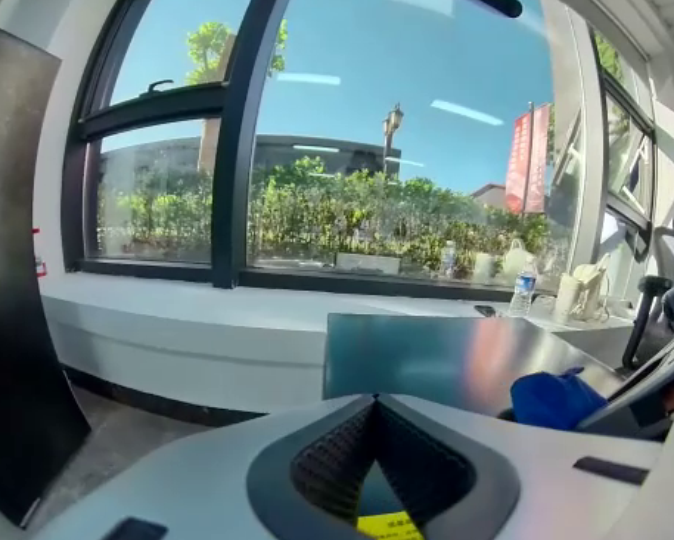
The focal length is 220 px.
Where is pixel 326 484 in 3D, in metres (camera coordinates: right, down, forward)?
(-0.007, 0.082, 0.065)

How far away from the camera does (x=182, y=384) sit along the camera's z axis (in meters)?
0.55

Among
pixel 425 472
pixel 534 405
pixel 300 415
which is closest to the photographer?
pixel 425 472

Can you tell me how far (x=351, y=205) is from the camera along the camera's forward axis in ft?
2.72

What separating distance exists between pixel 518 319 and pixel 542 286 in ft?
2.92

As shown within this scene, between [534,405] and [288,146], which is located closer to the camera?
[534,405]

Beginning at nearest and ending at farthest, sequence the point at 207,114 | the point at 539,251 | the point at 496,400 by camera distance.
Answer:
the point at 496,400, the point at 207,114, the point at 539,251

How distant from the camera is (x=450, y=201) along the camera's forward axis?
0.82 meters

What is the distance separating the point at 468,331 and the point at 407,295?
48.3cm

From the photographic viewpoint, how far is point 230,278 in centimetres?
73.5

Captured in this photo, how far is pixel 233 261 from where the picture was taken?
0.74 m

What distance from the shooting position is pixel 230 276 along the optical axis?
73.4 centimetres

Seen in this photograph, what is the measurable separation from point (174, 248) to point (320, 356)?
30.06 inches

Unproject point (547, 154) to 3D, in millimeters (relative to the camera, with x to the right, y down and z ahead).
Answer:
(1030, -622, 763)

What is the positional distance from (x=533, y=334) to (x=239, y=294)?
2.581 ft

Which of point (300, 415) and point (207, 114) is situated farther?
point (207, 114)

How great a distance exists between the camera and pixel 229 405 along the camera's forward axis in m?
0.57

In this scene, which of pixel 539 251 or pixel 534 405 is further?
pixel 539 251

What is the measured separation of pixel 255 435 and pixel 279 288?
2.448 feet

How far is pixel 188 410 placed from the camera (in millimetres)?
576

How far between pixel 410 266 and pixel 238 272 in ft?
2.16

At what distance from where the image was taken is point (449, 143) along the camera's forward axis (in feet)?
2.53

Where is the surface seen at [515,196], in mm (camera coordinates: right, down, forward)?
(807, -359, 812)
